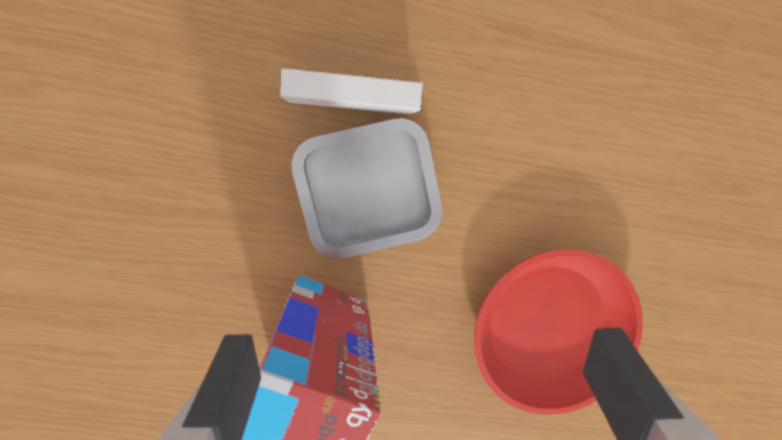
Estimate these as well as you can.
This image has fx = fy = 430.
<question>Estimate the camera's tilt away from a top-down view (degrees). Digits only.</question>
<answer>12</answer>
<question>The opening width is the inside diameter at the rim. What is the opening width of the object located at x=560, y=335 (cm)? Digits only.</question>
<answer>11.2</answer>
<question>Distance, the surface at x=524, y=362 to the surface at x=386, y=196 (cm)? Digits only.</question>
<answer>16.1</answer>
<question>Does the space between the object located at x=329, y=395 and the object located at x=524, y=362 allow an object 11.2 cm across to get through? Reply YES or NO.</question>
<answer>NO</answer>
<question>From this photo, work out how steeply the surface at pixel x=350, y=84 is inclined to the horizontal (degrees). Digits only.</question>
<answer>0</answer>
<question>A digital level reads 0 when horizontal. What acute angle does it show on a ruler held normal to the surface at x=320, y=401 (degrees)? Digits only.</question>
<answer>90</answer>
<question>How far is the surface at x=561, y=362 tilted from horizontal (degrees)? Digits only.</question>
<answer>0</answer>
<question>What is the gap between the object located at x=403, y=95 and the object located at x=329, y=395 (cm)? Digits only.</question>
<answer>11.3</answer>
